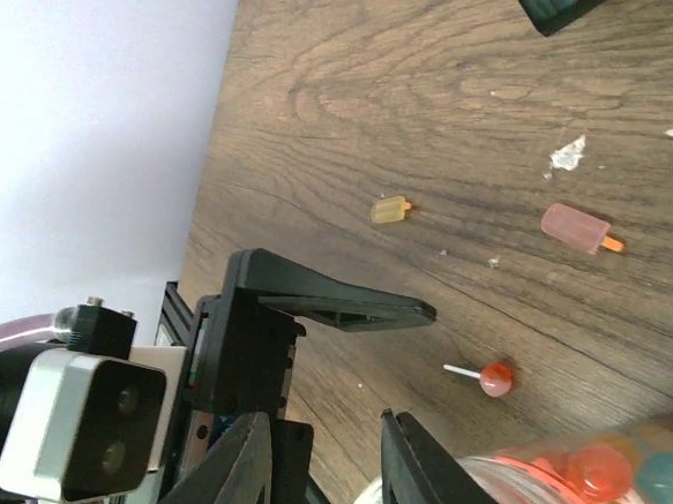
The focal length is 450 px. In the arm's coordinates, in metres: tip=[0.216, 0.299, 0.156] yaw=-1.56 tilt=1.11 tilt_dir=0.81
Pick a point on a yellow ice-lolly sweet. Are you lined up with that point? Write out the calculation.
Yellow ice-lolly sweet: at (390, 210)
Going straight down, the gripper lands at: (628, 415)
Error right in the picture ≈ -0.118 m
Error up in the picture ≈ 0.122 m
Picture right, in the arm's axes = (cos(yaw), sin(yaw)) = (cos(-1.56), sin(-1.56)) = (0.011, -1.000)
Picture up, in the arm's axes = (-sin(yaw), cos(yaw)) = (1.000, 0.011)
Move = error right · picture right + error up · picture up = -0.118 · (0.011, -1.000) + 0.122 · (1.000, 0.011) = (0.121, 0.119) m
Target = tip + move = (0.216, 0.299) + (0.121, 0.119) = (0.337, 0.418) m
Distance to move = √(0.121² + 0.119²) = 0.170 m
Lined up (within 0.02 m)? 0.170 ≥ 0.02, so no
